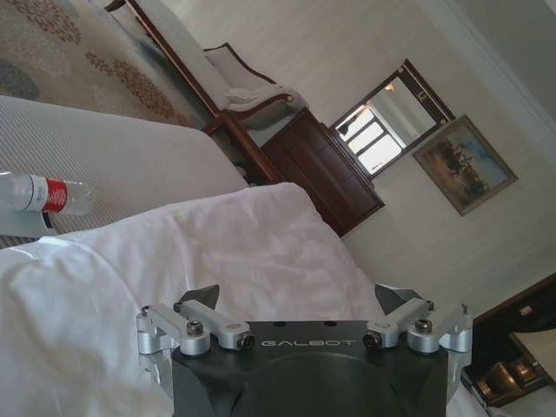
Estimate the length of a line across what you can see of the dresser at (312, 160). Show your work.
Actual span ≈ 115.3 cm
Edge pixels: (284, 128), (365, 218)
Span in pixels = √((365 - 284)² + (218 - 128)²) = 121 px
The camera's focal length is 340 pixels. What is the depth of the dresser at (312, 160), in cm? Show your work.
Depth = focal length × actual span / span in pixels = 340 × 115.3 / 121 = 324.0 cm
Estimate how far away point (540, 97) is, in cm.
299.7
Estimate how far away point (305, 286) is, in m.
0.942
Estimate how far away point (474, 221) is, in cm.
342.3
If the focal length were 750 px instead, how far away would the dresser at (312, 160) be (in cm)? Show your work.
Depth = focal length × actual span / span in pixels = 750 × 115.3 / 121 = 714.7 cm
